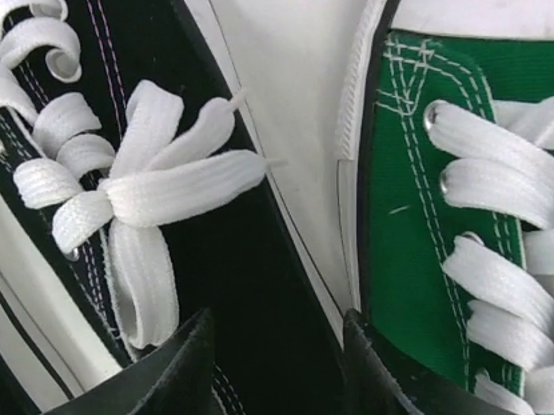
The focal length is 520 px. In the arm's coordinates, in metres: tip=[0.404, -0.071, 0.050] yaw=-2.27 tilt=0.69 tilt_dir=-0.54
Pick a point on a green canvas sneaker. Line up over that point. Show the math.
Green canvas sneaker: at (527, 130)
Going straight down, the gripper lands at: (276, 321)
Error right in the picture ≈ 0.061 m
Error up in the picture ≈ 0.052 m
Picture right, in the arm's axes = (cos(yaw), sin(yaw)) = (cos(-2.27), sin(-2.27)) = (-0.644, -0.765)
Picture up, in the arm's axes = (-sin(yaw), cos(yaw)) = (0.765, -0.644)
Move = error right · picture right + error up · picture up = 0.061 · (-0.644, -0.765) + 0.052 · (0.765, -0.644) = (0.000, -0.080) m
Target = tip + move = (0.404, -0.071) + (0.000, -0.080) = (0.404, -0.151) m
Length of the move = √(0.000² + (-0.080)²) = 0.080 m
Already lined up (within 0.02 m)? 0.080 ≥ 0.02, so no
